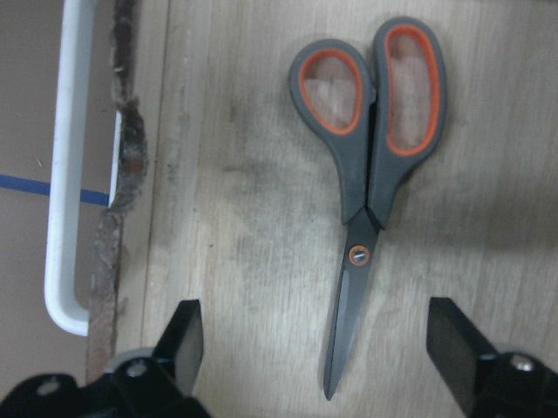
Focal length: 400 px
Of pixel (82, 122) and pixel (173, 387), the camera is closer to pixel (173, 387).
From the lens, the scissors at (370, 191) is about 18.6 cm away.
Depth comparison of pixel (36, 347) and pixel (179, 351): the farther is pixel (36, 347).
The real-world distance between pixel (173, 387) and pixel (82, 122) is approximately 15.0 cm.
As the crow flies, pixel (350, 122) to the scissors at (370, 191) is 3.3 cm.
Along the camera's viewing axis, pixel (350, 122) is 18.6 cm out.
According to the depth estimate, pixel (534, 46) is 19.3 cm from the camera.
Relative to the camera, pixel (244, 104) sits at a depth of 19.6 cm.
